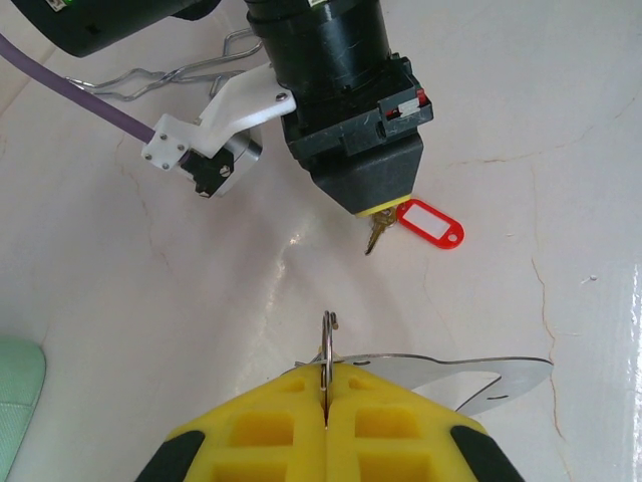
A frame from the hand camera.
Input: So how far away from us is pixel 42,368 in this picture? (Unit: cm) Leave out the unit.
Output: 28.9
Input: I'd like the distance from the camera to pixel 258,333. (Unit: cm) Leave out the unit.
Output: 26.1
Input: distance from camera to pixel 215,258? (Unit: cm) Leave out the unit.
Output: 30.0
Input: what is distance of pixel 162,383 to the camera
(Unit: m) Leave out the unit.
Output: 0.263
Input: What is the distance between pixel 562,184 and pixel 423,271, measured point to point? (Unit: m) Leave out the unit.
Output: 0.106
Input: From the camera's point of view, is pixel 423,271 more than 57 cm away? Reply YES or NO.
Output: NO.
